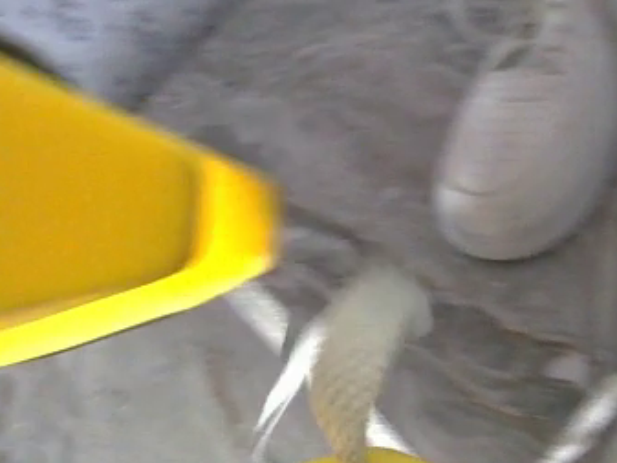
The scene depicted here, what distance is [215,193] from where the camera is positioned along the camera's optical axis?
0.094 meters

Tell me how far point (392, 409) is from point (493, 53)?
0.667 ft

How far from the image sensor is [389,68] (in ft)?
1.852

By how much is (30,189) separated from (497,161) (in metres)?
0.314

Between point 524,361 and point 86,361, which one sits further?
point 86,361

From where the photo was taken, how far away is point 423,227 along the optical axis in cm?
43.5

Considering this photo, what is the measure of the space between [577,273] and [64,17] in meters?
0.575

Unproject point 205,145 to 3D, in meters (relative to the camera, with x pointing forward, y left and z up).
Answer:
(0.626, 0.088, 0.075)

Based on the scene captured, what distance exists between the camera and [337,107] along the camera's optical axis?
566mm

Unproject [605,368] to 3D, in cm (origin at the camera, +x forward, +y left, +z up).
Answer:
(32.1, -13.6, -6.3)

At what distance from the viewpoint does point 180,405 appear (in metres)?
0.439

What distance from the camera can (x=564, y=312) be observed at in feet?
1.149

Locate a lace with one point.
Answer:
[350,341]

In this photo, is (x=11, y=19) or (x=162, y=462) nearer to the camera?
(x=162, y=462)

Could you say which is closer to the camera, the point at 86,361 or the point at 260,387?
the point at 260,387

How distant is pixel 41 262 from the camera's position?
0.077 m

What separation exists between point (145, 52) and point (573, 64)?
0.540 metres

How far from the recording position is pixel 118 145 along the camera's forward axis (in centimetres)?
8.2
